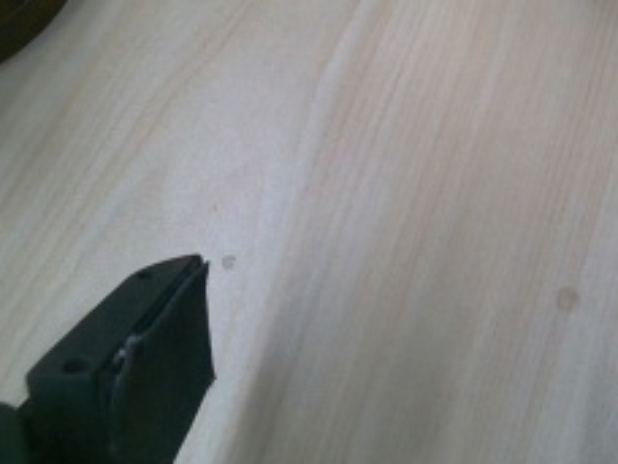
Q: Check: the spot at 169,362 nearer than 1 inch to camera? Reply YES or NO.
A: NO
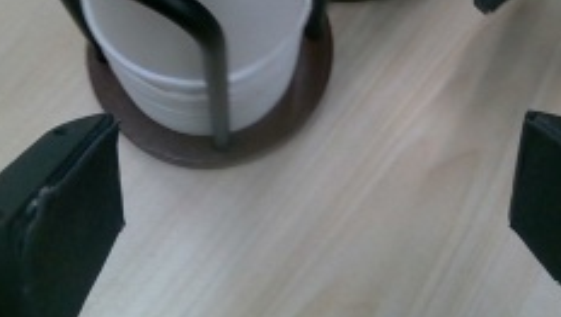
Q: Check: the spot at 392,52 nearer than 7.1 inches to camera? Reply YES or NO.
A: NO
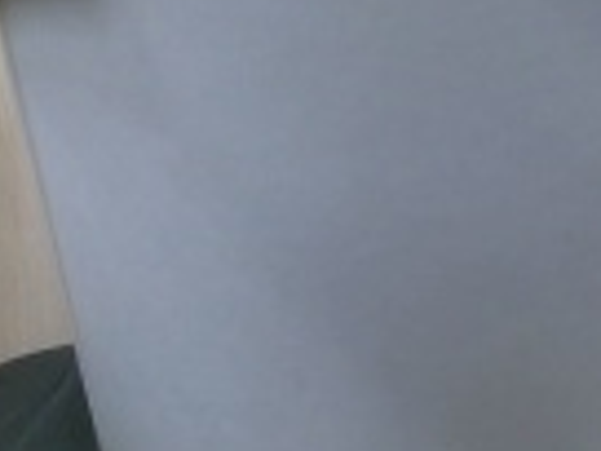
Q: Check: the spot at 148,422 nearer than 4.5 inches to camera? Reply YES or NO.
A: YES
